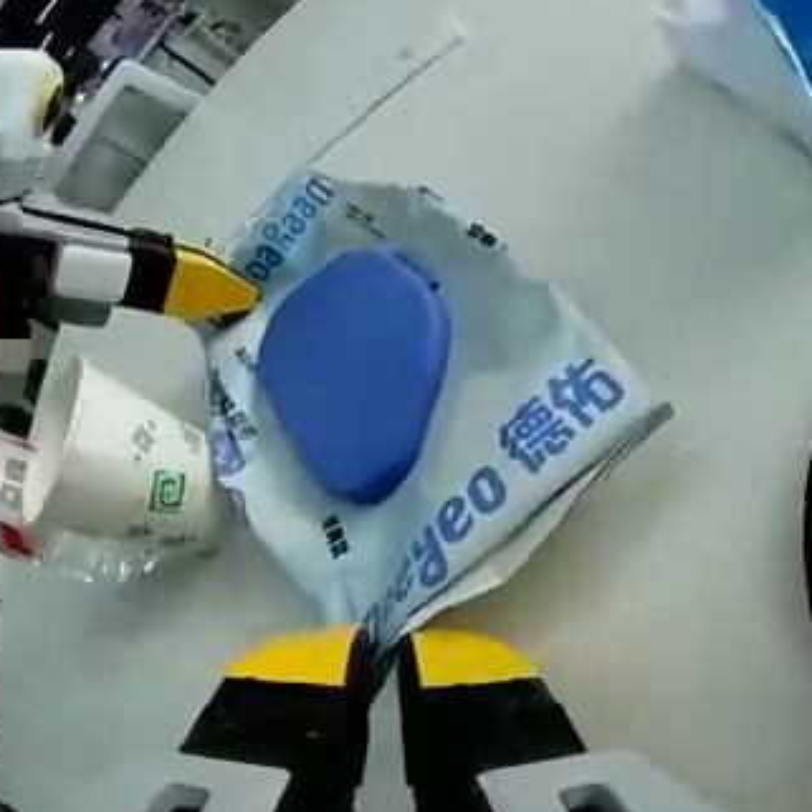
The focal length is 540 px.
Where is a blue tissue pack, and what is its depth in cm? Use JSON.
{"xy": [357, 340], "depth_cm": 18.7}
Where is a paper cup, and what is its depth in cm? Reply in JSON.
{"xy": [120, 469], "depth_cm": 20.2}
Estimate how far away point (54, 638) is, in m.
0.368
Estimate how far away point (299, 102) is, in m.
0.444
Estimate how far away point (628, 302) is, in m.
0.156
